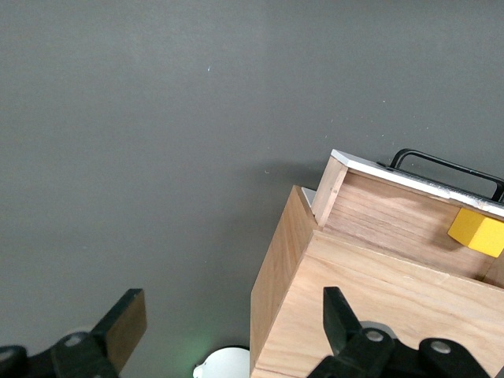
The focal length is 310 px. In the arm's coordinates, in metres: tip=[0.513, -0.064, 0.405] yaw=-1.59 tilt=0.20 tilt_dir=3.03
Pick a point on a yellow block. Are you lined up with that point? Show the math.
Yellow block: pixel (480, 232)
Where the gripper would land: (252, 161)
Offset right in the image ≈ 0.311 m
Offset up in the image ≈ -0.069 m
Image right, in the arm's axes = (cos(yaw), sin(yaw)) = (cos(-1.59), sin(-1.59)) = (-0.019, -1.000)
Image up, in the arm's axes = (-sin(yaw), cos(yaw)) = (1.000, -0.019)
Move = offset right · image right + offset up · image up = 0.311 · (-0.019, -1.000) + (-0.069) · (1.000, -0.019) = (-0.075, -0.310) m
New position = tip + move = (0.513, -0.064) + (-0.075, -0.310) = (0.438, -0.374) m
Distance to move = √((-0.075)² + (-0.310)²) = 0.319 m
Lined up (within 0.02 m)? 0.319 ≥ 0.02, so no
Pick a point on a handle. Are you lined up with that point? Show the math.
Handle: pixel (446, 163)
Where the gripper would land: (252, 161)
Offset right in the image ≈ 0.262 m
Offset up in the image ≈ 0.023 m
Image right, in the arm's axes = (cos(yaw), sin(yaw)) = (cos(-1.59), sin(-1.59)) = (-0.019, -1.000)
Image up, in the arm's axes = (-sin(yaw), cos(yaw)) = (1.000, -0.019)
Move = offset right · image right + offset up · image up = 0.262 · (-0.019, -1.000) + 0.023 · (1.000, -0.019) = (0.018, -0.262) m
New position = tip + move = (0.513, -0.064) + (0.018, -0.262) = (0.531, -0.326) m
Distance to move = √(0.018² + (-0.262)²) = 0.263 m
Lined up (within 0.02 m)? 0.263 ≥ 0.02, so no
